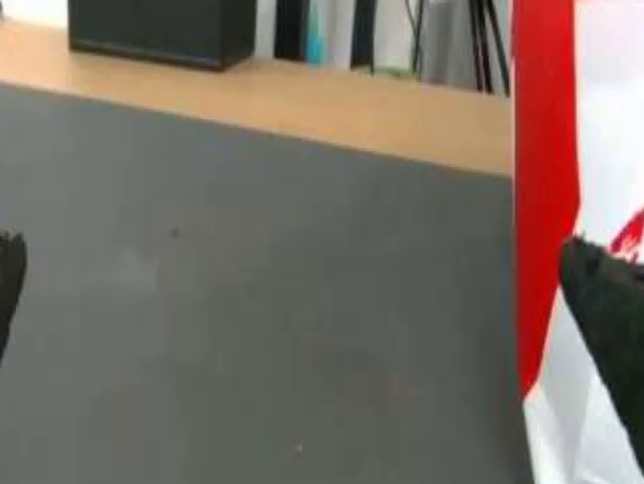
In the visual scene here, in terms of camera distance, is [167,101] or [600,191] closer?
[600,191]

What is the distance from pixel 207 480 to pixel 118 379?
0.223 feet

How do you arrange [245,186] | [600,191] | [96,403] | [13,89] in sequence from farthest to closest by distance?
[13,89], [245,186], [96,403], [600,191]

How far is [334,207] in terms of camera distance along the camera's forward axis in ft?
1.550

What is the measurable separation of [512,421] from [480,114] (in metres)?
0.450

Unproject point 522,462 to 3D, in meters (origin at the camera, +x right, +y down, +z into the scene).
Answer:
(0.083, 0.070, 0.282)

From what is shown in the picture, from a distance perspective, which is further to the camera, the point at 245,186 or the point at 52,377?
the point at 245,186

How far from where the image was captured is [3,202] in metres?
0.425

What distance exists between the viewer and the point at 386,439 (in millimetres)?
284

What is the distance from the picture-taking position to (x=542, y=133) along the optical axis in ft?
0.726

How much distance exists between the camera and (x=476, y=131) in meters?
0.659

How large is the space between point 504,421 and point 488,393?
1.7cm

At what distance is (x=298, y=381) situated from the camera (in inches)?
12.17

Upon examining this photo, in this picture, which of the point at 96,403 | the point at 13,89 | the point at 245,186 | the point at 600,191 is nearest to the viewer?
the point at 600,191

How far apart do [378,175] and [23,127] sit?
0.307m

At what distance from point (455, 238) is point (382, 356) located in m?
0.140

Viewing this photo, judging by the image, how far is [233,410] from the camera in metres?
0.286

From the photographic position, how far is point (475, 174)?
1.827 feet

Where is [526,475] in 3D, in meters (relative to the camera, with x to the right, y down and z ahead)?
(0.083, 0.072, 0.275)

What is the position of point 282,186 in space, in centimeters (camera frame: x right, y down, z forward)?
(-3.1, -3.1, 49.4)

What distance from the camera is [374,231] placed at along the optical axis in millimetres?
447

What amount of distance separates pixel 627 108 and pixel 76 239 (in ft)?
1.031

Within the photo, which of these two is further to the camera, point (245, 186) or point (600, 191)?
point (245, 186)
